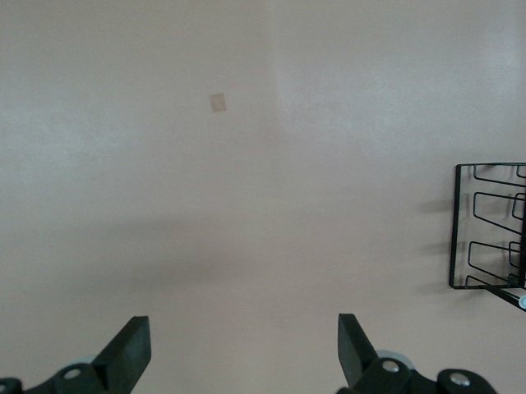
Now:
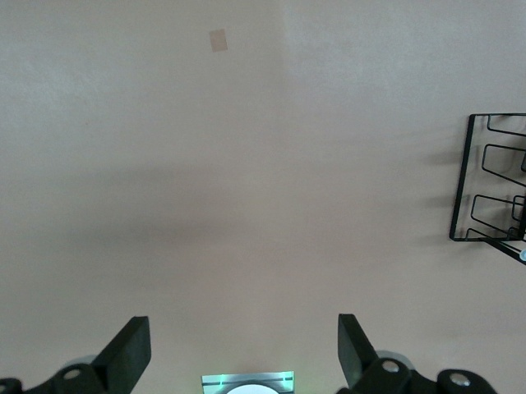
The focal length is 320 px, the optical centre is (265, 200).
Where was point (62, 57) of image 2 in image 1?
[75, 119]
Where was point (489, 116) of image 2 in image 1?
[474, 165]
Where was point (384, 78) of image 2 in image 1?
[372, 133]
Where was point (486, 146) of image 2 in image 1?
[475, 194]
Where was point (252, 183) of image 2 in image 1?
[250, 233]
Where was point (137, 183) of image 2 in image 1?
[138, 234]
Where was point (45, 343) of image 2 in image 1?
out of view
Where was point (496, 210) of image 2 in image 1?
[492, 257]
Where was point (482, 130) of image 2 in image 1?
[469, 179]
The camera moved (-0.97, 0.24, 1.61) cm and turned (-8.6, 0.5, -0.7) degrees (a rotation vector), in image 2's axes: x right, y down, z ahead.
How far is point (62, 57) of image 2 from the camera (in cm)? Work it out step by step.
Same point in image 1: (75, 119)
Lens distortion: small
Corrected for the turn = (75, 119) rotated by (8.6, -0.5, 0.7) degrees = (62, 62)
Disparity in y = 62 - 57 = 5 px, too small to triangulate
Depth by eye ≈ 48.8 cm
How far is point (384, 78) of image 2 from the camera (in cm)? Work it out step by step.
Same point in image 1: (372, 133)
Lens distortion: small
Corrected for the turn = (372, 133) rotated by (8.6, -0.5, 0.7) degrees = (375, 82)
Disparity in x = 375 - 384 = -9 px, too small to triangulate
Depth by eye ≈ 50.7 cm
